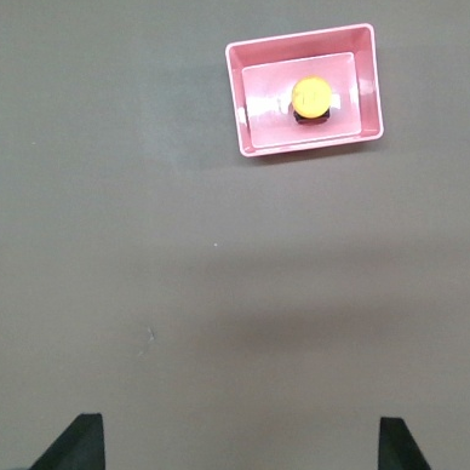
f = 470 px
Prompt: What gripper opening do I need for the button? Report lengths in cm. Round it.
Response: ~4 centimeters

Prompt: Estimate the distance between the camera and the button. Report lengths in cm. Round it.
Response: ~45 centimeters

